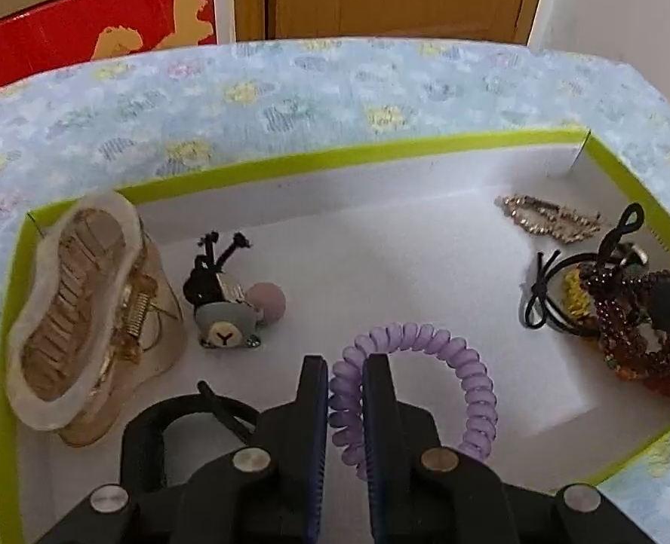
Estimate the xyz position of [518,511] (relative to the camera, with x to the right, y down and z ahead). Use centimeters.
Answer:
(3.2, 4.3, 7.0)

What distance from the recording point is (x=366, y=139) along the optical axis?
24.7 cm

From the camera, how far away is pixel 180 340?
0.515 ft

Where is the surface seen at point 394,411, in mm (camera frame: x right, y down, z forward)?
(13, 30, 96)

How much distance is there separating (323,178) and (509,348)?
0.338 feet

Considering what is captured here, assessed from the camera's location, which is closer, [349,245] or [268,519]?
[268,519]

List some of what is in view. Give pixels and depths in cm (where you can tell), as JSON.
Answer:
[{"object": "black hair tie", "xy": [546, 289]}, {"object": "purple spiral hair tie", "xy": [463, 372]}, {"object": "gold clip", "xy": [546, 214], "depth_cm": 20.8}, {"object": "dark beaded bracelet", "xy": [622, 319]}, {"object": "bear hair tie", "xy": [229, 312]}]

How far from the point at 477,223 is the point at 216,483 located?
0.170 meters

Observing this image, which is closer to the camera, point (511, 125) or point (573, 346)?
point (573, 346)

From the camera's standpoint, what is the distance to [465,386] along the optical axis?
13.5cm

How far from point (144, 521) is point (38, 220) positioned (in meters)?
0.139

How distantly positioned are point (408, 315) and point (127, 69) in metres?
0.269

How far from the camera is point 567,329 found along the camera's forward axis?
16.8 cm

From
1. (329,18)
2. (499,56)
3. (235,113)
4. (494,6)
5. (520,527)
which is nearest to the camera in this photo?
(520,527)

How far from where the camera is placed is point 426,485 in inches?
2.98

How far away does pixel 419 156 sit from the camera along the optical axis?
0.657 ft

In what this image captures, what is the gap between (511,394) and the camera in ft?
0.511

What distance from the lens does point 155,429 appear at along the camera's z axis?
0.126m
